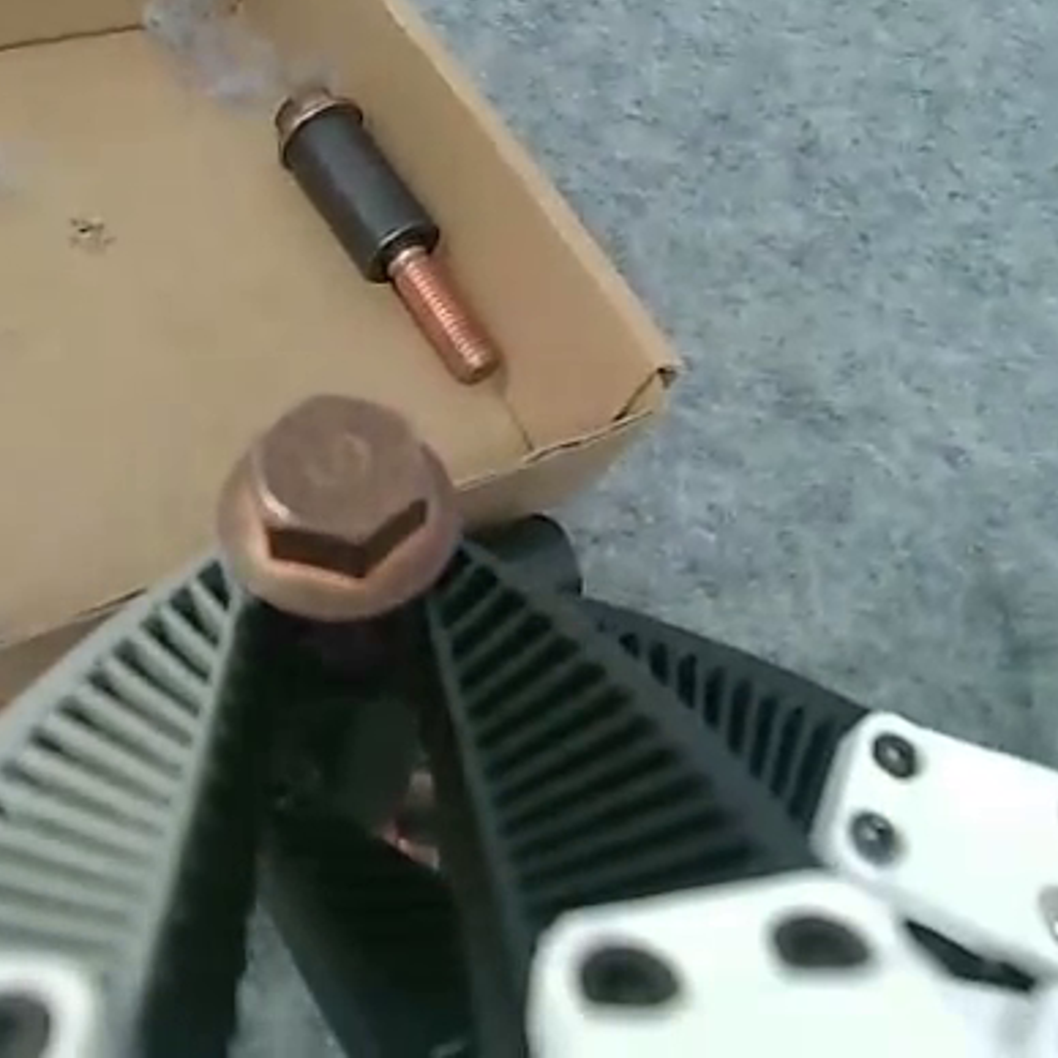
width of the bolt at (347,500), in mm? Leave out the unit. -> 21
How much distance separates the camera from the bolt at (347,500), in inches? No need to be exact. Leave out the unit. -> 4
